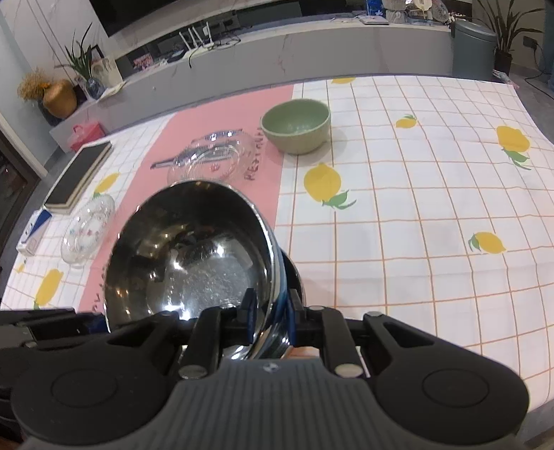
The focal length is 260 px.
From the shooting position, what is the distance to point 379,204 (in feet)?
0.972

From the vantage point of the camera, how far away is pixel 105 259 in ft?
1.150

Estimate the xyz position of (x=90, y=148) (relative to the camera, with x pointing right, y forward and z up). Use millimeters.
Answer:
(-509, 578, 214)

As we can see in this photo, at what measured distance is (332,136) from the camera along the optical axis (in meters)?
0.385

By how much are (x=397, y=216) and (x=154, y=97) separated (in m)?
1.752

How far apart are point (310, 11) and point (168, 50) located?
3.159ft

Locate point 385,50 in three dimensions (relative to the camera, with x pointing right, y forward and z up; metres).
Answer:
(0.600, 1.146, 0.962)

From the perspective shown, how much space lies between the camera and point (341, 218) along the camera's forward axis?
0.298 metres

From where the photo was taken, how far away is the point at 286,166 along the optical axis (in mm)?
368

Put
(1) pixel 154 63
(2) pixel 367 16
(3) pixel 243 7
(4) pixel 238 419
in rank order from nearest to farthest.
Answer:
(4) pixel 238 419, (2) pixel 367 16, (3) pixel 243 7, (1) pixel 154 63

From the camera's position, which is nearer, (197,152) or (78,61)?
(197,152)

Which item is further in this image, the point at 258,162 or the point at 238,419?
the point at 258,162

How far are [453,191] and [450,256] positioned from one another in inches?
3.75

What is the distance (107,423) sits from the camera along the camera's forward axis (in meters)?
0.033

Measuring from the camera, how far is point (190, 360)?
0.059 meters

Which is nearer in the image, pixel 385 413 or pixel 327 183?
pixel 385 413

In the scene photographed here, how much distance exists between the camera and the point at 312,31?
44.32 inches

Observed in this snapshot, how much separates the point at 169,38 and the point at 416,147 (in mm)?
1778

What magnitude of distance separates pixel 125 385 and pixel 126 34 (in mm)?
2115

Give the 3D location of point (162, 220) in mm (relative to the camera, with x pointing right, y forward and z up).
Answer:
(-72, 158, 3)

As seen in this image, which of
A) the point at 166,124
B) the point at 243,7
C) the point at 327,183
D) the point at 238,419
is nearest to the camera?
the point at 238,419

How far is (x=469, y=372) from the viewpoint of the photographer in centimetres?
4.7

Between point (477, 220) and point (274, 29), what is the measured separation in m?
1.552
